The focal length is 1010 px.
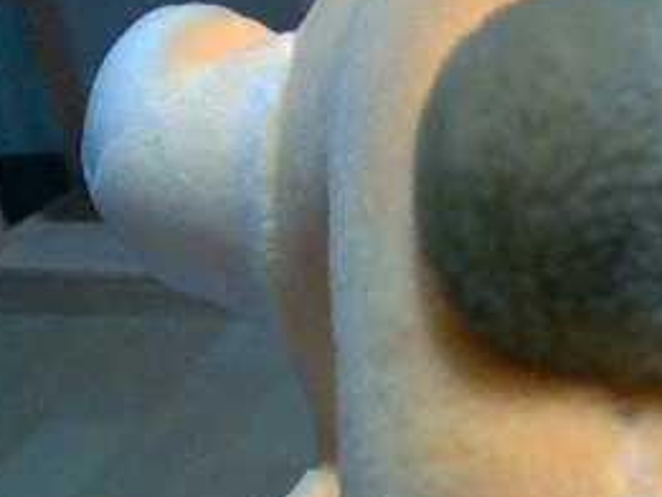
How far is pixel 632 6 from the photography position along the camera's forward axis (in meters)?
0.057

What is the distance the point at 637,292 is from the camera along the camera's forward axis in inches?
2.11

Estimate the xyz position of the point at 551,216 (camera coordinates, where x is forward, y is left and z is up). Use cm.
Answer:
(5.4, -1.2, 0.2)

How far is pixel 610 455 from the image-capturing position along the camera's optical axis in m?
0.055

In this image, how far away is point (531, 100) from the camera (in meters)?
0.056

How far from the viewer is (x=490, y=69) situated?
2.27 inches

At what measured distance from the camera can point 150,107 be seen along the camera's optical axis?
0.496ft

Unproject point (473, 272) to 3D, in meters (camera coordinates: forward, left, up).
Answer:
(0.058, -0.008, -0.001)

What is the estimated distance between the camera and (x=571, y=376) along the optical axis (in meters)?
0.057

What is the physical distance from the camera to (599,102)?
0.054 m

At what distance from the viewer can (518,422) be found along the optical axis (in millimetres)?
58

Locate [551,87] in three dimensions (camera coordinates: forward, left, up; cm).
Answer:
(5.5, -1.2, 0.9)
